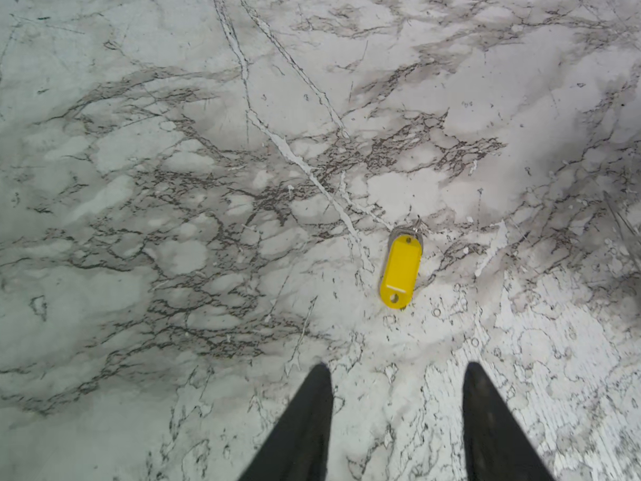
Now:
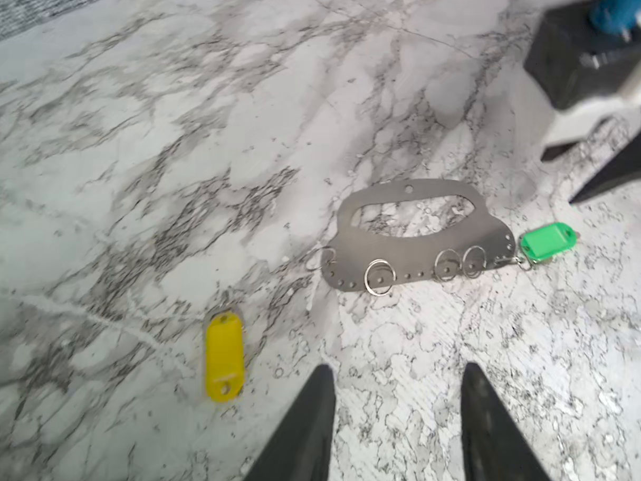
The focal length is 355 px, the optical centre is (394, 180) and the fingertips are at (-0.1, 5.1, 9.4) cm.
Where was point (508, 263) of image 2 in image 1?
out of view
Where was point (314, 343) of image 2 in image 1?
[472, 307]
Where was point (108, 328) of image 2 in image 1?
[321, 194]
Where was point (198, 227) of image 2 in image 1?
[408, 150]
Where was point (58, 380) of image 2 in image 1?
[279, 213]
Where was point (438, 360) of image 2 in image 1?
[576, 394]
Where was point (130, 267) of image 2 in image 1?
[349, 155]
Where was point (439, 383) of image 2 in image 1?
[571, 414]
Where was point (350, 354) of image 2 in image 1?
[499, 336]
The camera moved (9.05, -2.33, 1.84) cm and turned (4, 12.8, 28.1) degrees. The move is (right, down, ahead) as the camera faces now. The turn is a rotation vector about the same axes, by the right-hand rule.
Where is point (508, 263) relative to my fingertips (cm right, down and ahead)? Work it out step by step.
In image 1: out of view, so can't triangulate
Depth ≈ 27.3 cm
Right of the camera ≈ 8.7 cm
Down from the camera ≈ 5.9 cm
From the fingertips = (right, down, depth) - fingertips = (8.7, 5.9, 27.3) - (-0.1, 5.1, 9.4) = (8.8, 0.8, 17.9) cm
Would closing now pinch that exact spot? no
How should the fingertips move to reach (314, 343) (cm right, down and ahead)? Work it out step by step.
In image 1: (472, 307)
Lens distortion: small
With the camera's turn undone = (472, 307) rotated by (-4, -12.8, -28.1) degrees = (451, 296)
Parallax in x = 451 - 314 = 137 px
Pixels from centre = 451 - 394 = 57 px
Depth = (focal length * move right - pixels from centre * move ahead) / parallax = (355 * 9.05 - 57 * 1.84) / 137 = (3212.75 - 104.88) / 137 = 3107.87 / 137 = 22.7 cm
Right of the camera ≈ -5.1 cm
Down from the camera ≈ 9.7 cm
From the fingertips = (right, down, depth) - fingertips = (-5.1, 9.7, 22.7) - (-0.1, 5.1, 9.4) = (-5.0, 4.6, 13.3) cm
Would closing now pinch that exact spot? no
